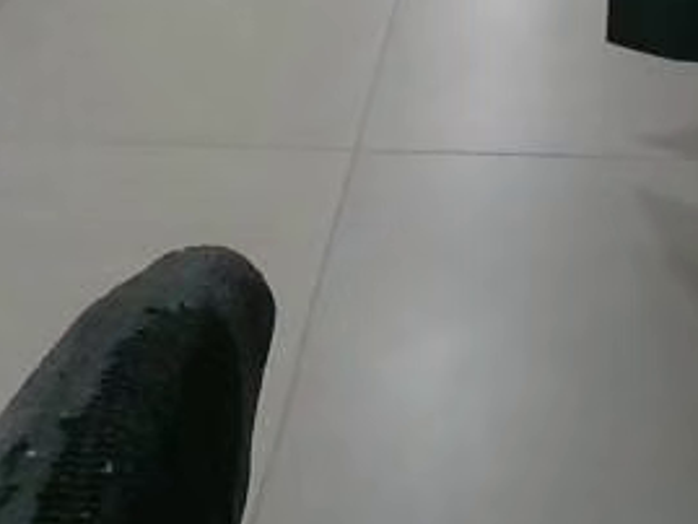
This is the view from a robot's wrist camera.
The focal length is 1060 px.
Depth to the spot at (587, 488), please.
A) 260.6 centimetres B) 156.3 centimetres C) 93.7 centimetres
C)
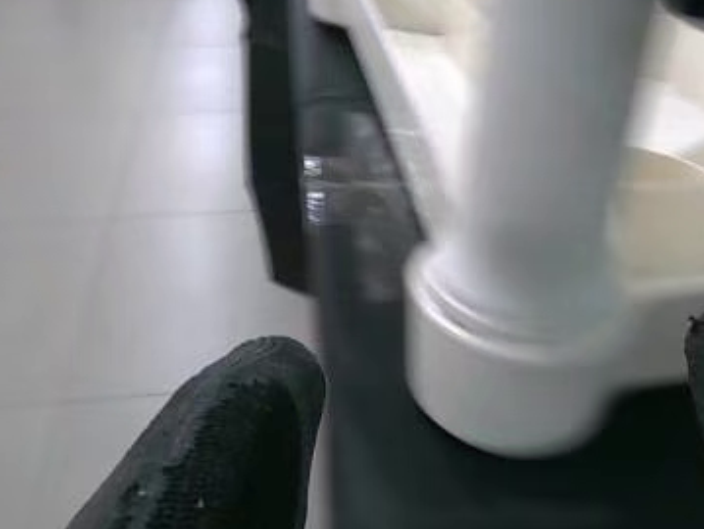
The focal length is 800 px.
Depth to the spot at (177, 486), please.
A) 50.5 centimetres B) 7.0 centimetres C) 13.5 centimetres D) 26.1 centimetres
B)
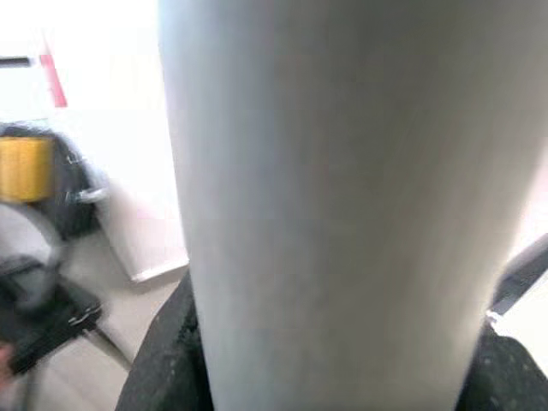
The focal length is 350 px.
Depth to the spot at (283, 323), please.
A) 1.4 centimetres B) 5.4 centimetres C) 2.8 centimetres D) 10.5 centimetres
B)
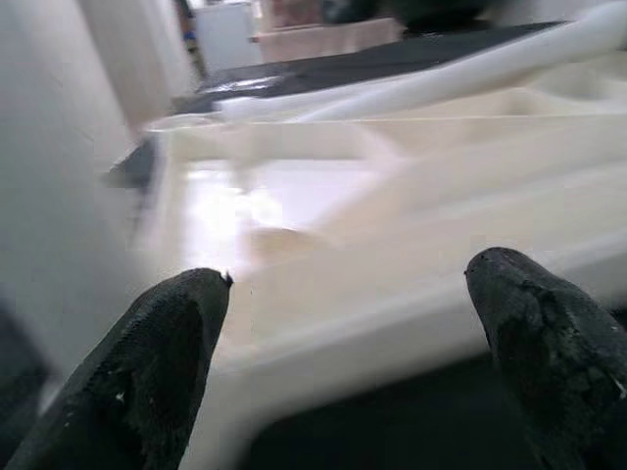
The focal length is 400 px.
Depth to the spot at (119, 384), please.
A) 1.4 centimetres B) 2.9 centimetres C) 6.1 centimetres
C)
